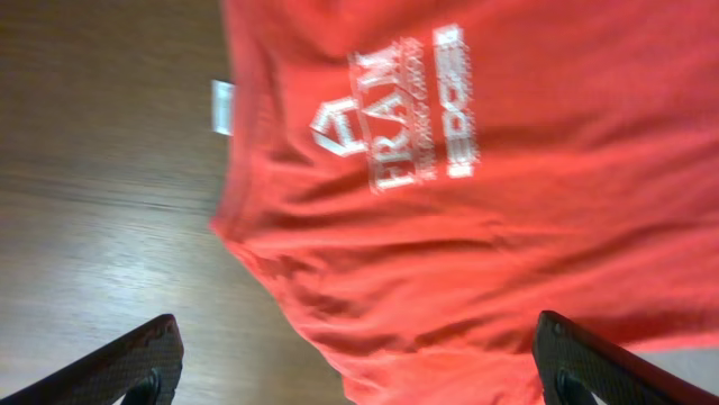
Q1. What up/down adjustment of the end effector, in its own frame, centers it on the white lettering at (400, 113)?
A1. up 2.0 centimeters

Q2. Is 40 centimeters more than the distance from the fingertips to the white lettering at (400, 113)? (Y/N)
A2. Y

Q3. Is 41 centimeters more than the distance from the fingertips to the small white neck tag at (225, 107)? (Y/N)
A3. Y

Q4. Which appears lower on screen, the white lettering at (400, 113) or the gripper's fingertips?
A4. the gripper's fingertips

